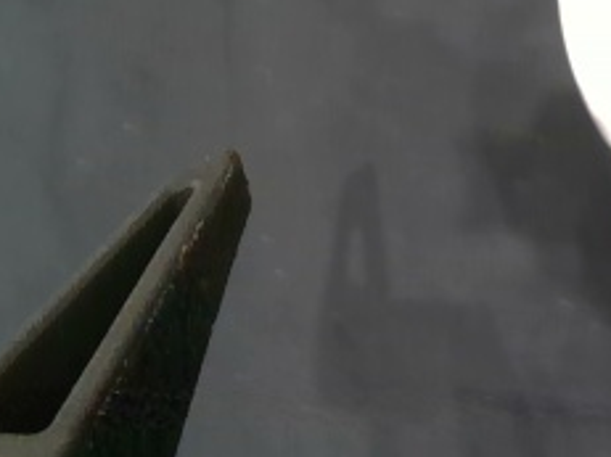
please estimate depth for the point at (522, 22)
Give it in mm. 187 mm.
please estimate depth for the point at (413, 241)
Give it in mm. 200 mm.
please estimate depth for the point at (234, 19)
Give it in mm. 206 mm.
